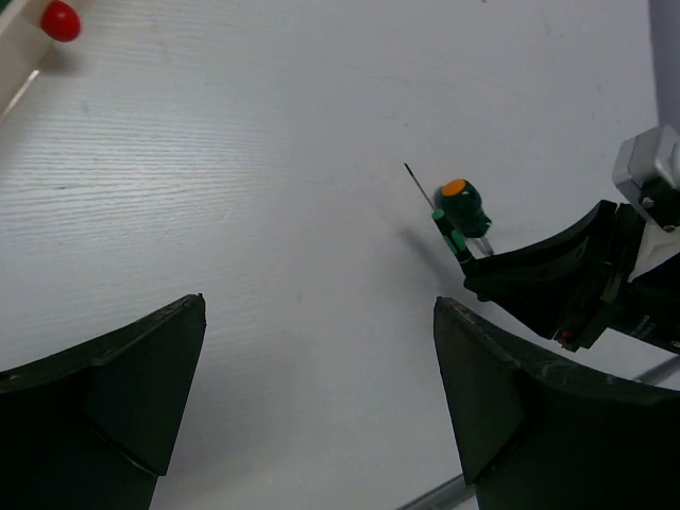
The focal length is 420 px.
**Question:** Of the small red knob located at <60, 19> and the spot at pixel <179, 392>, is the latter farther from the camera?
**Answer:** no

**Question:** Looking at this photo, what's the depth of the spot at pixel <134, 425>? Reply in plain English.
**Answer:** The spot at pixel <134, 425> appears at a camera distance of 10 cm.

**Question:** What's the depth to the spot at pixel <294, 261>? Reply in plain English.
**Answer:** The camera is separated from the spot at pixel <294, 261> by 32 cm.

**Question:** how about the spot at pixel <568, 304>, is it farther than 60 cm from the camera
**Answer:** no

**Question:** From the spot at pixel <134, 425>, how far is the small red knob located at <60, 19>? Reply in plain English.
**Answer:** The distance of the spot at pixel <134, 425> from the small red knob located at <60, 19> is about 22 cm.

